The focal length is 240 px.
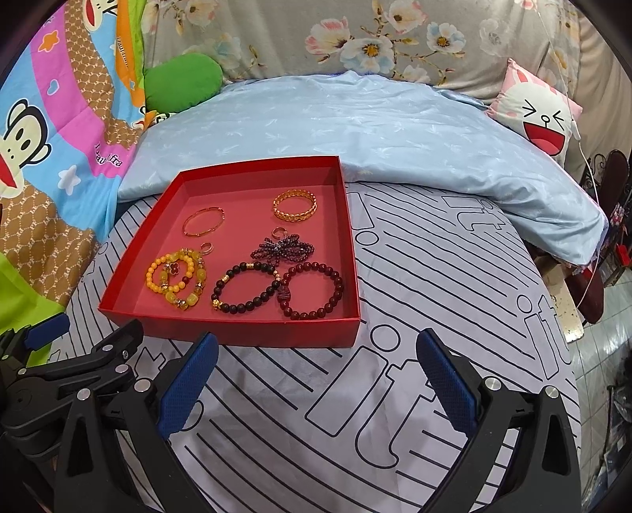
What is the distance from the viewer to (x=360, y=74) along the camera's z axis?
785mm

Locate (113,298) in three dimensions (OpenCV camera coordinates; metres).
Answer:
(-0.208, 0.033, 0.183)

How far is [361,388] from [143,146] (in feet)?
2.186

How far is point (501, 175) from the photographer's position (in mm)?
317

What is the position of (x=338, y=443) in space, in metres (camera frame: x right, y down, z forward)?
(0.015, 0.129, 0.143)

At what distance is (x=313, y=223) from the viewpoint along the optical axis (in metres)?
0.287

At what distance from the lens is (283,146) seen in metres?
0.366

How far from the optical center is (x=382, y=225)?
28.1 cm

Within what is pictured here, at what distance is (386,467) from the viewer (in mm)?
127

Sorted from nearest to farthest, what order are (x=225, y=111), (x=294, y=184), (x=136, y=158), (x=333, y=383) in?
(x=333, y=383), (x=294, y=184), (x=136, y=158), (x=225, y=111)

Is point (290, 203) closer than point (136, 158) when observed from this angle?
Yes

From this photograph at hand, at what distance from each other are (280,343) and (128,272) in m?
0.189

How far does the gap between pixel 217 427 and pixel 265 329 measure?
0.094m

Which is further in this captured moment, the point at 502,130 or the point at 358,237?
the point at 502,130

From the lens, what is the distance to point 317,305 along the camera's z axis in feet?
0.709

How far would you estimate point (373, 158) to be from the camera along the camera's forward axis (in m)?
0.326

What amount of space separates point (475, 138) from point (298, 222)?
1.653 feet
